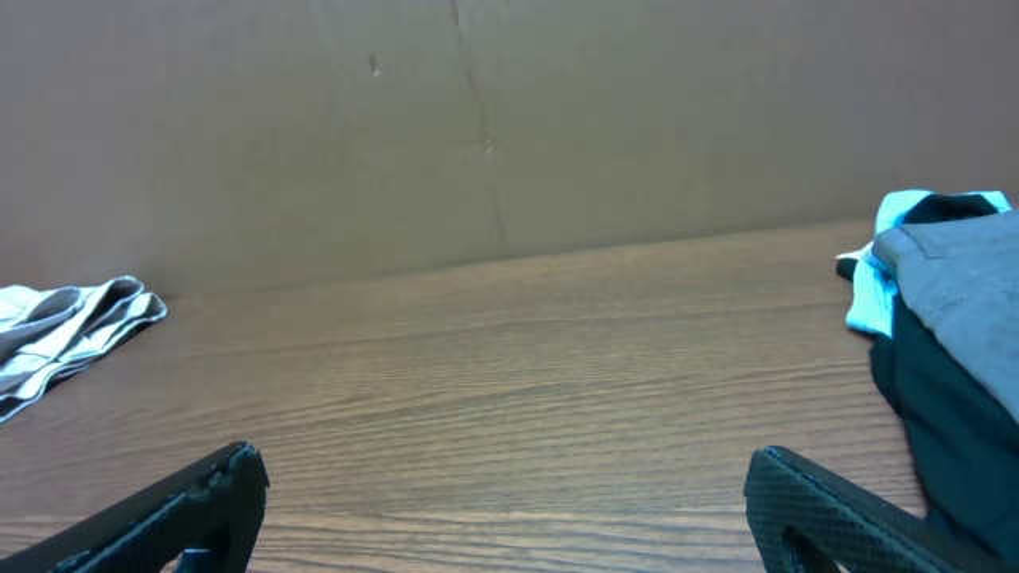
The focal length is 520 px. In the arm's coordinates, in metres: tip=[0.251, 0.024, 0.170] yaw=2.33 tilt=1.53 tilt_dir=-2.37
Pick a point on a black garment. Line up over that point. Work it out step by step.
Black garment: at (960, 427)
Spot straight below the gripper: below the image
Gap right in the image ≈ 0.218 m
Gap up in the image ≈ 0.143 m
Image right, in the arm's axes = (cos(yaw), sin(yaw)) = (cos(2.33), sin(2.33)) = (-0.688, 0.725)
Image up, in the arm's axes = (-sin(yaw), cos(yaw)) = (-0.725, -0.688)
Move = gap right × image right + gap up × image up = 0.218 × (-0.688, 0.725) + 0.143 × (-0.725, -0.688) = (-0.254, 0.060) m
Target = tip + move = (0.251, 0.024) + (-0.254, 0.060) = (-0.003, 0.084) m
Length of the move = √((-0.254)² + 0.060²) = 0.261 m
Lined up before the move (within 0.02 m)? 0.261 ≥ 0.02, so no
